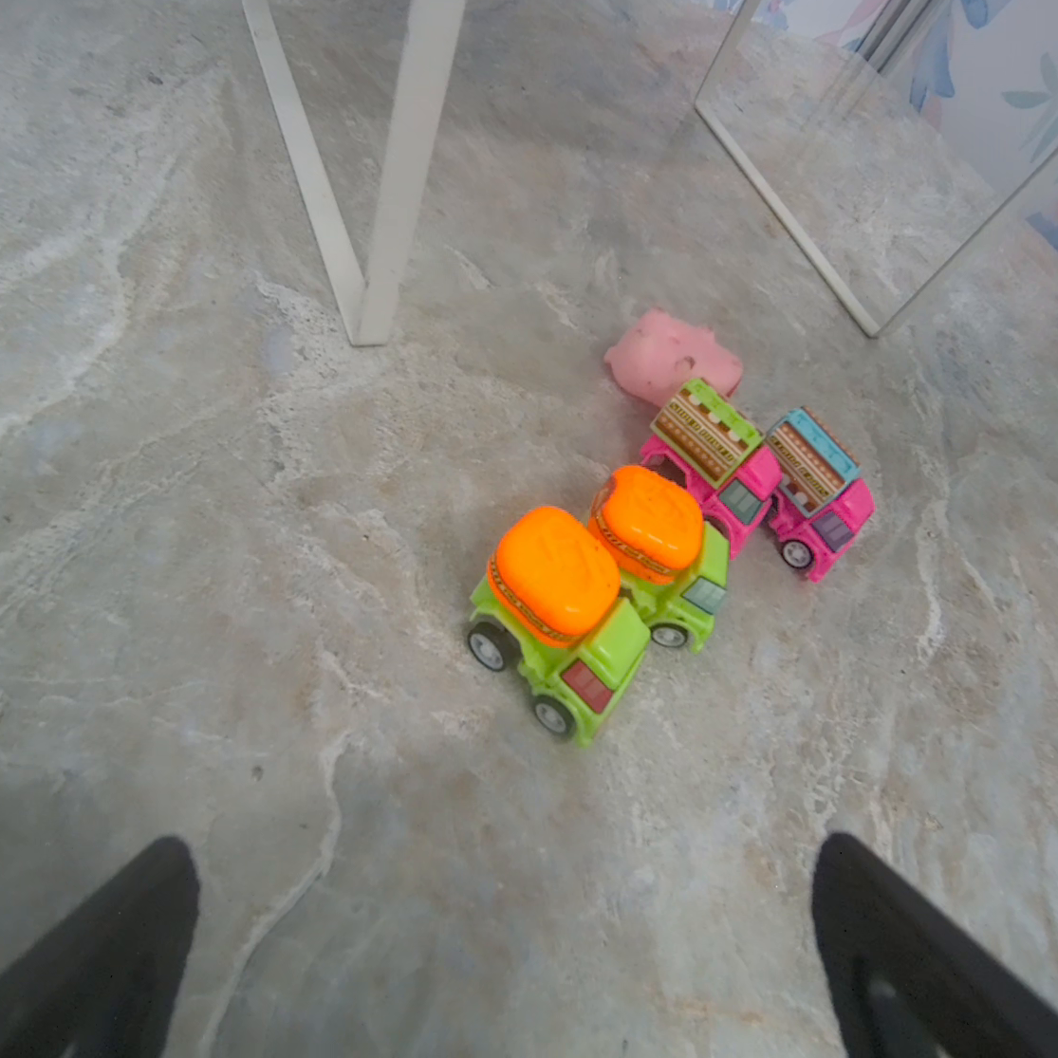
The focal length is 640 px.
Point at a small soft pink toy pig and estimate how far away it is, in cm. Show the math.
Position in the image: (668, 352)
Edges: (643, 399), (711, 331)
Size in pixels = √((711 - 643)² + (399 - 331)²) = 96 px
True size ≈ 3.4 cm
Distance = focal length × true size / size in pixels = 640 × 3.4 / 96 = 22.7 cm
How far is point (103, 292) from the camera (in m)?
0.19
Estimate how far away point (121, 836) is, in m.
0.12
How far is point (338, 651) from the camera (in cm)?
15.8
